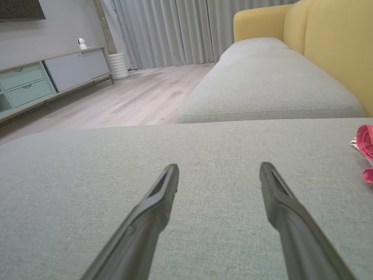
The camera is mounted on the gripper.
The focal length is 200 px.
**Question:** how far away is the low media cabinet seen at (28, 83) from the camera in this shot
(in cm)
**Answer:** Looks like 200.2 centimeters.

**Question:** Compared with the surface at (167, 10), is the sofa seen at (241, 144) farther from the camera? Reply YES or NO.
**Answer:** NO

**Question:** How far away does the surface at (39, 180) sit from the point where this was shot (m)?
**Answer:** About 0.331 meters from the camera.

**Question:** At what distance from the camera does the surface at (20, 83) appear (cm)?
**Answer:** Around 194.4 centimeters.

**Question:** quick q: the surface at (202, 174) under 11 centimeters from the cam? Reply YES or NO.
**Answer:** NO

